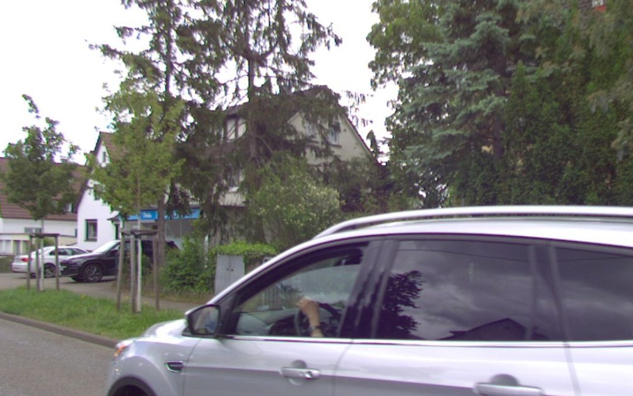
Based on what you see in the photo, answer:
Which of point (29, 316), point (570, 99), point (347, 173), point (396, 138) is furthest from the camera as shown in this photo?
point (396, 138)

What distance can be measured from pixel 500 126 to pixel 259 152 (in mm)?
15400

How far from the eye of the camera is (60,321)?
1284 cm

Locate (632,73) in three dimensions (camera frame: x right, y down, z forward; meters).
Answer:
(2.59, -1.00, 4.81)

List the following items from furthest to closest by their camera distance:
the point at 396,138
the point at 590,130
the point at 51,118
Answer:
the point at 396,138
the point at 51,118
the point at 590,130

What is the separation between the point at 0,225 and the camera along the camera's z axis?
206 feet

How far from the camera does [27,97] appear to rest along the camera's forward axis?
18072mm

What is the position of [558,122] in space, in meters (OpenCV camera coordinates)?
(3.77, -1.15, 9.22)

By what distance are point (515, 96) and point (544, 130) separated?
2.20ft

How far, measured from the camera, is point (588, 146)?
8.80 m

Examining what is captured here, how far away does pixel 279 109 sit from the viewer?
23.5m

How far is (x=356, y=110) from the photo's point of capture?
2679 centimetres

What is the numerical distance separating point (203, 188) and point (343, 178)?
5852mm

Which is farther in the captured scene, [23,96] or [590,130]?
[23,96]

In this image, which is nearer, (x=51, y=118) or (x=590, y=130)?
(x=590, y=130)

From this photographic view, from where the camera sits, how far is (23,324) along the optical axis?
13394 millimetres

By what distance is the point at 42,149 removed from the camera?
17.8m

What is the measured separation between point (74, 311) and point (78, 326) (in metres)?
1.34

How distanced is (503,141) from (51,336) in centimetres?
905

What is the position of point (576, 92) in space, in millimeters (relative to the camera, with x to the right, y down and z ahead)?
(4153, -1641, 9436)

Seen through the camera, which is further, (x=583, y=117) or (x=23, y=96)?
(x=23, y=96)

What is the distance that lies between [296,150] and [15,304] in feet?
39.4

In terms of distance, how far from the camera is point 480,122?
38.7 ft
